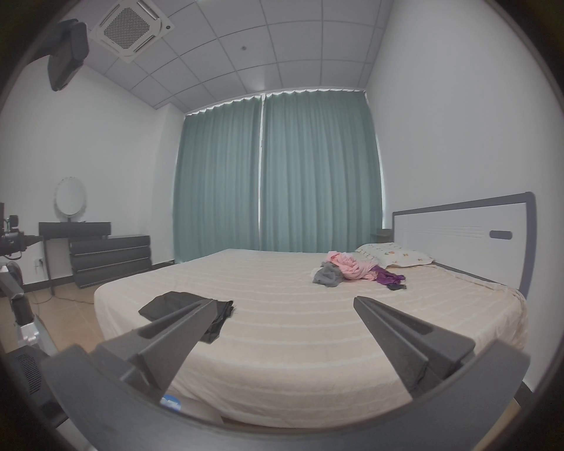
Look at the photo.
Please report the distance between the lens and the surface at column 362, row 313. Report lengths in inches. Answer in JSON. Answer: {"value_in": 3}
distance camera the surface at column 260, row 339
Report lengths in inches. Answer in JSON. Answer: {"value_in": 14}
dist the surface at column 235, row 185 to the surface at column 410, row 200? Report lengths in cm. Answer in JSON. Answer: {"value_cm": 218}
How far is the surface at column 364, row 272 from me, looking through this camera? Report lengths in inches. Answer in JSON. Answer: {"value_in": 30}
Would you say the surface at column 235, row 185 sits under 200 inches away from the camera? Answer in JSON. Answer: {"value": true}
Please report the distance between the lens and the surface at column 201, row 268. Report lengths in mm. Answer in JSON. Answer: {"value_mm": 973}
